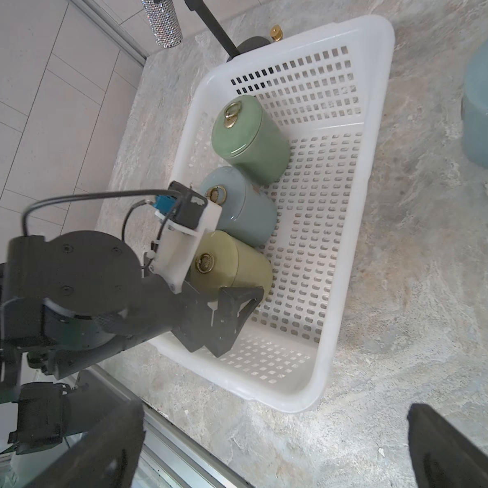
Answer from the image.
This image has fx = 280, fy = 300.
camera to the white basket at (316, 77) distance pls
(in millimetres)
325 mm
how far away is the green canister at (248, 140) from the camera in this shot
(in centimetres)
33.8 cm
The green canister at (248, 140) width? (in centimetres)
7.8 cm
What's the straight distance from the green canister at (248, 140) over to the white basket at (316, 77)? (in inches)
4.1 in
